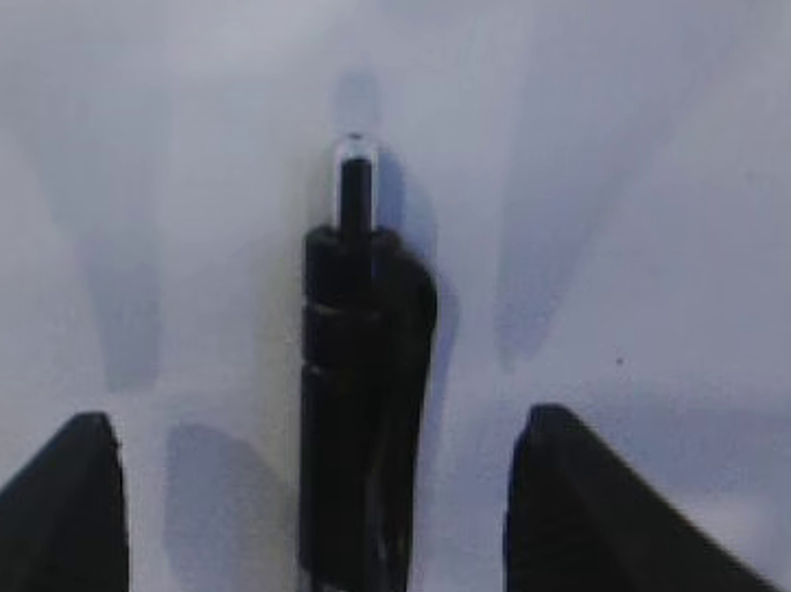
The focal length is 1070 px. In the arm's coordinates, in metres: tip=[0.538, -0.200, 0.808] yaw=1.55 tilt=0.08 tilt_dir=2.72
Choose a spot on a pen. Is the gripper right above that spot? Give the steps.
Pen: at (370, 296)
Where the gripper would land: (310, 416)
Offset right in the image ~ 0.007 m
Offset up in the image ~ 0.014 m
Image right, in the arm's axes = (cos(yaw), sin(yaw)) = (cos(1.55), sin(1.55)) = (0.021, 1.000)
Image up, in the arm's axes = (-sin(yaw), cos(yaw)) = (-1.000, 0.021)
Move = offset right * image right + offset up * image up = 0.007 * (0.021, 1.000) + 0.014 * (-1.000, 0.021) = (-0.014, 0.007) m
Target = tip + move = (0.538, -0.200) + (-0.014, 0.007) = (0.524, -0.193) m
Length of the move = sqrt((-0.014)**2 + 0.007**2) = 0.016 m
Lined up (within 0.02 m)? 0.016 < 0.02, so yes
